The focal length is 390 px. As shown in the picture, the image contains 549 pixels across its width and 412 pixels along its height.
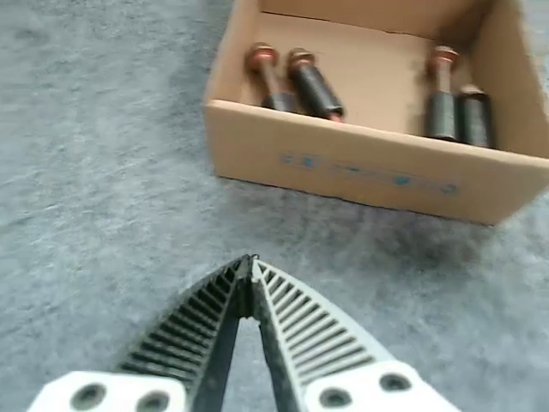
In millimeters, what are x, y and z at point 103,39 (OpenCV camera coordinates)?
(-112, -108, 254)

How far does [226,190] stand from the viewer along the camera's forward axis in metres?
0.200

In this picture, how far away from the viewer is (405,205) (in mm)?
195

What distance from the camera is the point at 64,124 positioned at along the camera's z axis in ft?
0.709

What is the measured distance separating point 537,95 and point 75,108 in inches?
9.77

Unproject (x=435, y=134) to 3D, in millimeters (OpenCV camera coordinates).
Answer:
(87, -38, 210)

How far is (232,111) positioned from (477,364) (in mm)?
147

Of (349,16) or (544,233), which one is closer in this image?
(544,233)

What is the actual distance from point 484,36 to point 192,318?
251mm

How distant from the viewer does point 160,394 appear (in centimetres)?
7.3

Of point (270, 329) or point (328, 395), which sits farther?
point (270, 329)

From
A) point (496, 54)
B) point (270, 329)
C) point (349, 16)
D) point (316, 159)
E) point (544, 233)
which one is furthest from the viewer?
point (349, 16)

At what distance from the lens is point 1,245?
0.178 m

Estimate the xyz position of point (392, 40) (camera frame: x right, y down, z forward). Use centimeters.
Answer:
(8.0, -11.2, 26.4)

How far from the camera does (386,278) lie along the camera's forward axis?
181 millimetres

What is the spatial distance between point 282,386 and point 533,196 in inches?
5.85

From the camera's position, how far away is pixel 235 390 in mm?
153

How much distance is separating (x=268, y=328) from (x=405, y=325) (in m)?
0.093

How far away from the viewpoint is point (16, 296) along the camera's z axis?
16.6 cm

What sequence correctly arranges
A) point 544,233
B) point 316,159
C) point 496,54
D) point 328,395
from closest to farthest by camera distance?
point 328,395 < point 316,159 < point 544,233 < point 496,54

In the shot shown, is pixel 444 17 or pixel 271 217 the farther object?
pixel 444 17

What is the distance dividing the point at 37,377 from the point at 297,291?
4.53 inches

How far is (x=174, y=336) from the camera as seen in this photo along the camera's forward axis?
0.091m
